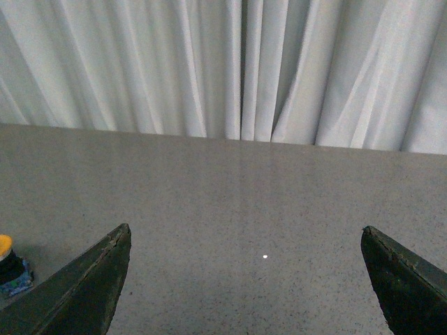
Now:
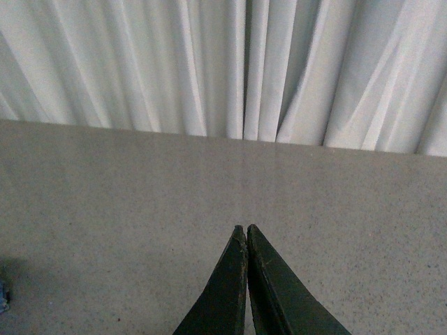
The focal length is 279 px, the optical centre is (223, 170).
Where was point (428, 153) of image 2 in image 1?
[411, 150]
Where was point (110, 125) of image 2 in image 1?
[115, 129]
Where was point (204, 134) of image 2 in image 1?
[205, 135]
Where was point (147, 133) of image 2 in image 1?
[150, 135]
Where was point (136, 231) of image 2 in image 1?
[144, 220]
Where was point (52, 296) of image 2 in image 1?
hidden
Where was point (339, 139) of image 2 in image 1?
[329, 139]
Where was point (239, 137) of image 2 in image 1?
[237, 138]
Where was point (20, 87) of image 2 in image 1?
[31, 93]
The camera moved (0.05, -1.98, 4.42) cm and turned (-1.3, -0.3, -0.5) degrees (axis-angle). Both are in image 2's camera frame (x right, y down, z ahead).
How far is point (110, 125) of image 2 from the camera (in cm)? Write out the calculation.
Same point in image 1: (115, 129)
Lens distortion: small
Corrected for the turn = (115, 129) rotated by (1.3, 0.3, 0.5) degrees = (117, 122)
Disparity in x = 117 - 110 = 7 px, too small to triangulate
Estimated depth ~ 72.1 cm
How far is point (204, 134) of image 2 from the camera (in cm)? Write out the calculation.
Same point in image 1: (205, 135)
Lens distortion: small
Corrected for the turn = (205, 135) rotated by (1.3, 0.3, 0.5) degrees = (207, 128)
Disparity in y = 128 - 134 = -6 px, too small to triangulate
Estimated depth ~ 67.1 cm
